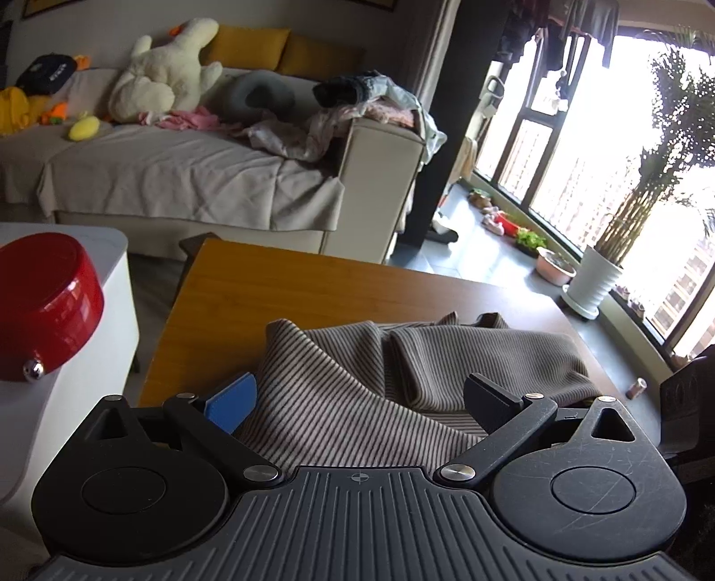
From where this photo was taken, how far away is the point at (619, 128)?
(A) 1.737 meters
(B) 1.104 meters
(A)
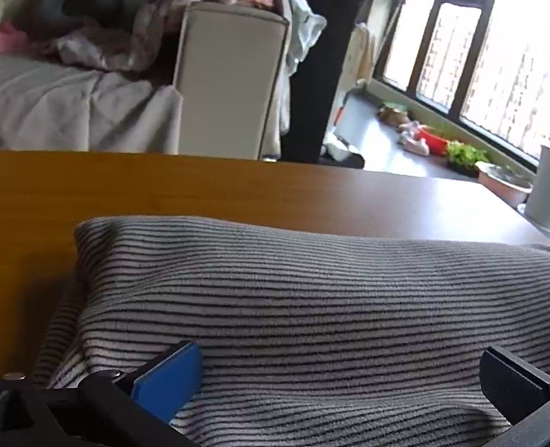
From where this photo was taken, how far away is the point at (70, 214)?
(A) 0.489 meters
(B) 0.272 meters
(B)
